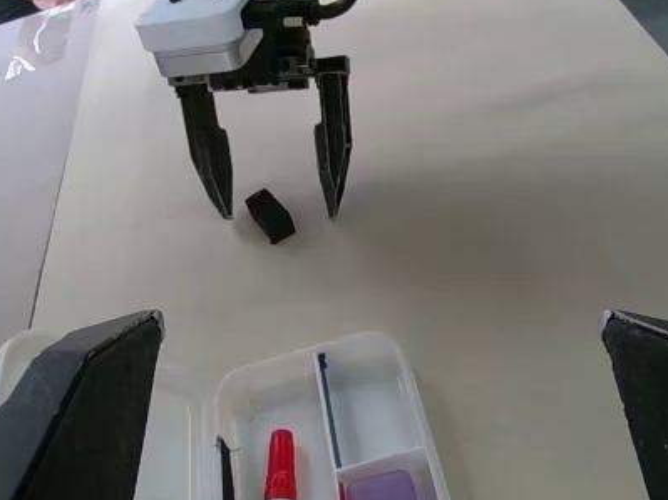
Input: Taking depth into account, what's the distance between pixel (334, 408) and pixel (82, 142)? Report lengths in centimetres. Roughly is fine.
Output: ~32 cm
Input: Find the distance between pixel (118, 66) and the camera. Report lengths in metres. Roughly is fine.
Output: About 0.57 m from the camera.
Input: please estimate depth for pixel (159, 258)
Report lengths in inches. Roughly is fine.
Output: Somewhere near 15 in.
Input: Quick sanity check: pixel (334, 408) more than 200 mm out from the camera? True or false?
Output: true
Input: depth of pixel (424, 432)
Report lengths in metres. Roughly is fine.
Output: 0.26 m.
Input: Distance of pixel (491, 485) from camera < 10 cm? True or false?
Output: false
